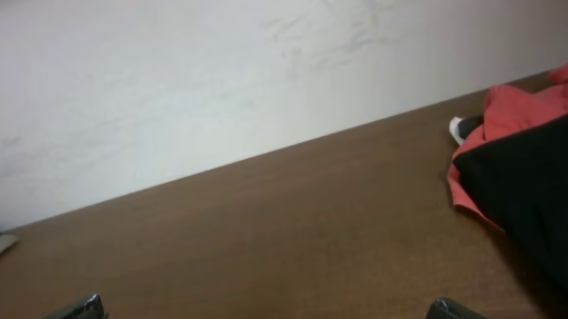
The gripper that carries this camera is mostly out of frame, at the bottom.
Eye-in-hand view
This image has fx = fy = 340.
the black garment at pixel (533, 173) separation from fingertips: 330 mm.
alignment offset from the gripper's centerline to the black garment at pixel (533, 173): 245 mm to the right; 45 mm down.
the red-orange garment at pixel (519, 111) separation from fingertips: 448 mm.
